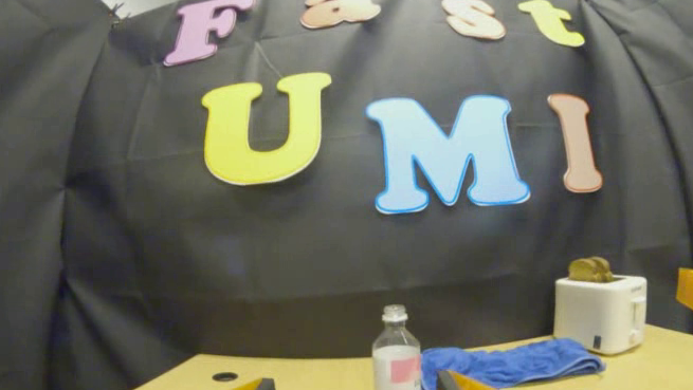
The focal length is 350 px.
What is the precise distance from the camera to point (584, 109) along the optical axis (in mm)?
784

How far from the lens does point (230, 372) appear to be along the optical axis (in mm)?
626

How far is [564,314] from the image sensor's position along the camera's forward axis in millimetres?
606

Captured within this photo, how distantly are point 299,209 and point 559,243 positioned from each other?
0.644 meters

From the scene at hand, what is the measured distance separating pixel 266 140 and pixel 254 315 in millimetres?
485

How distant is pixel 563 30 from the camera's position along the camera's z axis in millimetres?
850

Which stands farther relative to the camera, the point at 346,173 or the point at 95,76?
the point at 95,76

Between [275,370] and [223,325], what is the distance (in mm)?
190

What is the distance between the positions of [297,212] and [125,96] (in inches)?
29.29

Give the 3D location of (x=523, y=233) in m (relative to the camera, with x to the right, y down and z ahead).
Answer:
(0.423, 0.092, 0.728)

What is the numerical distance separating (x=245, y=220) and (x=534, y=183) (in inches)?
28.04

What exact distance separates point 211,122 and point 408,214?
572 mm

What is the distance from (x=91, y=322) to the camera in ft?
2.438

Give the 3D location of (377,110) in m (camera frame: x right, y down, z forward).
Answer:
(0.074, -0.238, 0.809)

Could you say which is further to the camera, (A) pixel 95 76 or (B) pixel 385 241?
(A) pixel 95 76

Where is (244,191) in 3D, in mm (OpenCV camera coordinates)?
(-243, -13, 787)

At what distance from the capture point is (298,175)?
0.787 meters

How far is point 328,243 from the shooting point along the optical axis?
75.1 cm

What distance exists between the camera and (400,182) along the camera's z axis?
2.520 ft

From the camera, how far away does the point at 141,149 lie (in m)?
0.836
